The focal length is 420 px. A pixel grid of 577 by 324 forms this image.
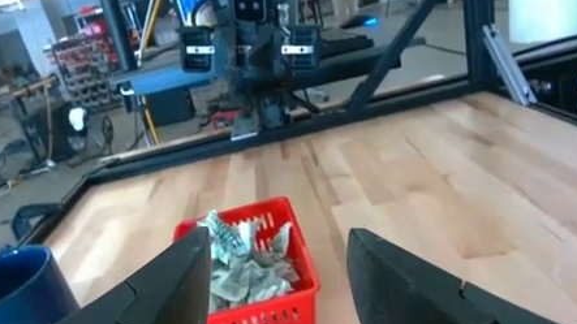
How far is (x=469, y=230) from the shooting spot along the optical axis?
321 millimetres

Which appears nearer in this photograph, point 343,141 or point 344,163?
point 344,163

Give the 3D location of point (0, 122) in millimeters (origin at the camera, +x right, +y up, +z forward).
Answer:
(-2261, 311, 3077)

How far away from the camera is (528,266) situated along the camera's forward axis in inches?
11.12

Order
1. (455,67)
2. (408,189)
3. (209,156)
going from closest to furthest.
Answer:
(408,189)
(209,156)
(455,67)

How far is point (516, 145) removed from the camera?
0.41 meters

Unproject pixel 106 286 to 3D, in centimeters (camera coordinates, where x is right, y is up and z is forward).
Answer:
(-15.5, -10.7, 34.1)

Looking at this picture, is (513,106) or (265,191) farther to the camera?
(513,106)

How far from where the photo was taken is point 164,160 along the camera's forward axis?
541 millimetres

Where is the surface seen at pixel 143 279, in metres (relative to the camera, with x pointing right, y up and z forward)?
(-0.026, -0.021, 0.072)

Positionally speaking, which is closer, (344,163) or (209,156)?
(344,163)

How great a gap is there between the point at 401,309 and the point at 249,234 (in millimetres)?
220

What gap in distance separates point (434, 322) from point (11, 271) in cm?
35.1

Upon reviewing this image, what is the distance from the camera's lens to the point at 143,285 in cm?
7.0

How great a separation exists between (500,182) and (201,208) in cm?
27.1

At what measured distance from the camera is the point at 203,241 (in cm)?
9.4

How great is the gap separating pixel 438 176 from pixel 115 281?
29.8cm

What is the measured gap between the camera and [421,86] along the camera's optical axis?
0.57m

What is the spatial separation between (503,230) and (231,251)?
194 mm

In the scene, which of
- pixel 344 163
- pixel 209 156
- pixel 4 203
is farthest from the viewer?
pixel 4 203

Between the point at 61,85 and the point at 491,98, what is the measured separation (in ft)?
10.57

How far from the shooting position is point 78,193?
520 millimetres

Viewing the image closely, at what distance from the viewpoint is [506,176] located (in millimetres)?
371
